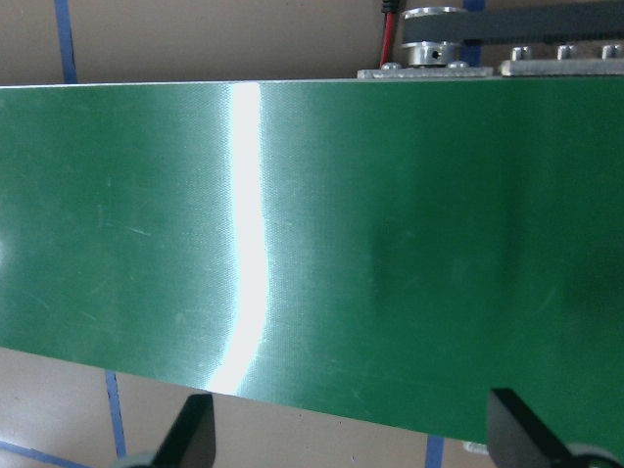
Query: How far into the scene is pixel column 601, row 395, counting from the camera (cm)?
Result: Approximately 17.6 centimeters.
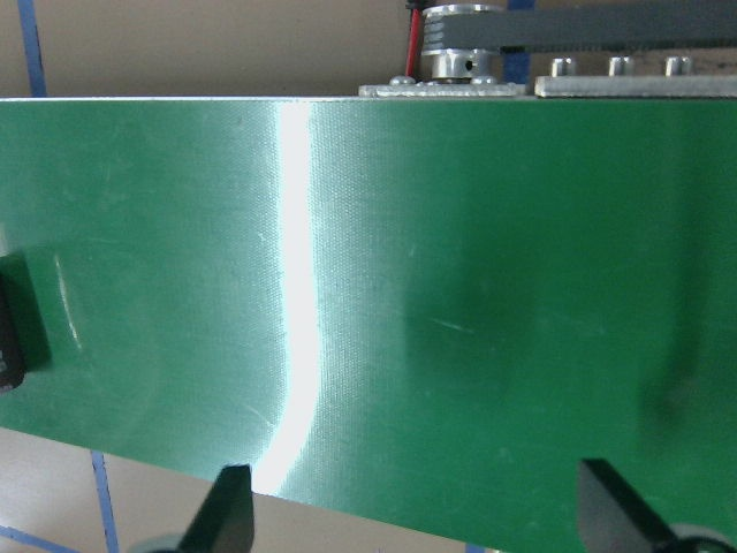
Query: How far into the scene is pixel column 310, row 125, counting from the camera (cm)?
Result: Approximately 16.8 centimeters.
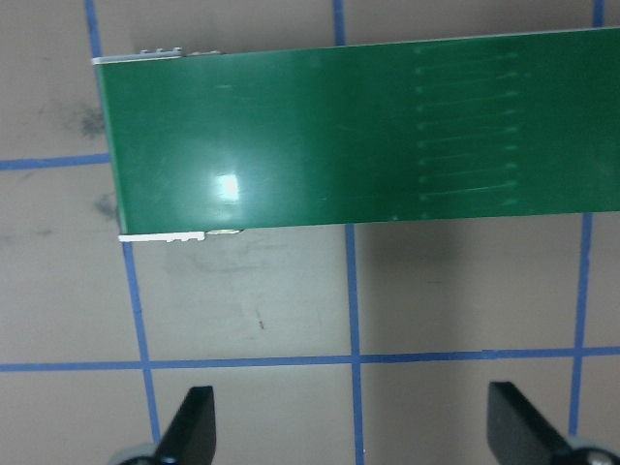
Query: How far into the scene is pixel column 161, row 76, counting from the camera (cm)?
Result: Approximately 38.2 centimeters.
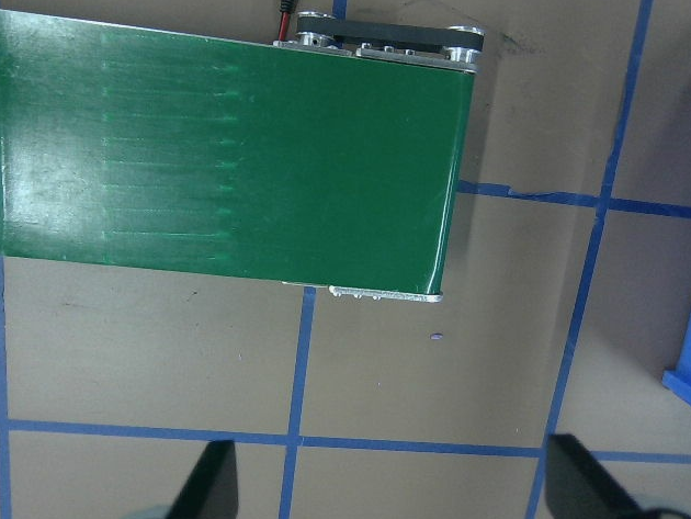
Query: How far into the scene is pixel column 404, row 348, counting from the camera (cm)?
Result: Approximately 44.2 centimeters.
